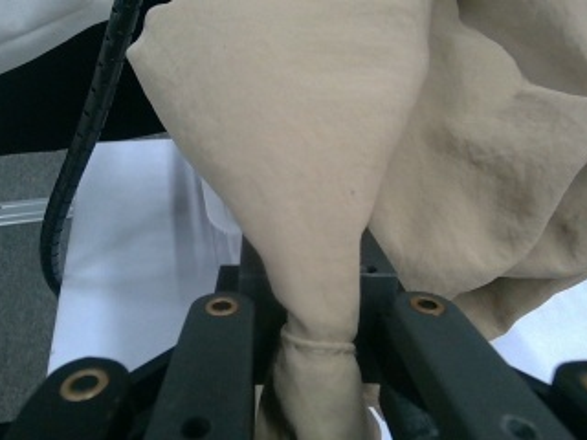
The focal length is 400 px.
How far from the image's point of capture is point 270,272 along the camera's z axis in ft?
0.266

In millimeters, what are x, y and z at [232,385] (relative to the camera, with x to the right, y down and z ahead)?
(-9, 23, 55)

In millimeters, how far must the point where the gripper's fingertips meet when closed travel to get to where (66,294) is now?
208

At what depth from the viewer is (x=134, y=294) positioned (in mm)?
257

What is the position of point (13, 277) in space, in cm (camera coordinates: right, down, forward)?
(-72.4, 15.0, 97.1)

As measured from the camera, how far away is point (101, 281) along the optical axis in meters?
0.260

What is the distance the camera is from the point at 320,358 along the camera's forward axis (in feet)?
0.247

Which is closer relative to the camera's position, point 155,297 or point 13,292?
point 155,297

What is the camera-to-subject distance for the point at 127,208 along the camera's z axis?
0.304 meters

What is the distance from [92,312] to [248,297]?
20.6cm

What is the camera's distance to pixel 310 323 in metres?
0.077

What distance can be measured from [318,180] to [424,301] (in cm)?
3.2

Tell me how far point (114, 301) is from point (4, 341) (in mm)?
849

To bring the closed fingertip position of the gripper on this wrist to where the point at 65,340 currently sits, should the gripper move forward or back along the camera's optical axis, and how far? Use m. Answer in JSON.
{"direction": "forward", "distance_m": 0.119}

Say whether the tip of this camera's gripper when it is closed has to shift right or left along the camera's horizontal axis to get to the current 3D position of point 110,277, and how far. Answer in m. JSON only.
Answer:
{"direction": "left", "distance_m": 0.125}

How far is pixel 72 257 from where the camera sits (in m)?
0.269

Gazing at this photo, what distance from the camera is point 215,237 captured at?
29.4 cm

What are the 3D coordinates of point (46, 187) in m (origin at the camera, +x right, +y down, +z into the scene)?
(-0.761, -0.099, 1.168)

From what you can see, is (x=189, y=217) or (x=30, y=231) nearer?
(x=189, y=217)

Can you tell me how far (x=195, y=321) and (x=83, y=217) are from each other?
0.268 m

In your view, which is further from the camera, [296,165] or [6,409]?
[6,409]

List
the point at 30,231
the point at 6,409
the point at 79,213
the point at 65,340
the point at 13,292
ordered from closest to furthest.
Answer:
the point at 65,340 < the point at 79,213 < the point at 6,409 < the point at 13,292 < the point at 30,231

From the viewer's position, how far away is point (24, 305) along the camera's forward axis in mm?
924

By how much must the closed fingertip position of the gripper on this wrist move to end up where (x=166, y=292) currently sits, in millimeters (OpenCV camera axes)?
(-85, 40, 147)

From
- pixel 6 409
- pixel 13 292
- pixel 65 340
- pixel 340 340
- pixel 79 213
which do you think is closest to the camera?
pixel 340 340

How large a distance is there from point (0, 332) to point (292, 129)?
1082 mm

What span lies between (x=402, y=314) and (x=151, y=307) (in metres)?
0.214
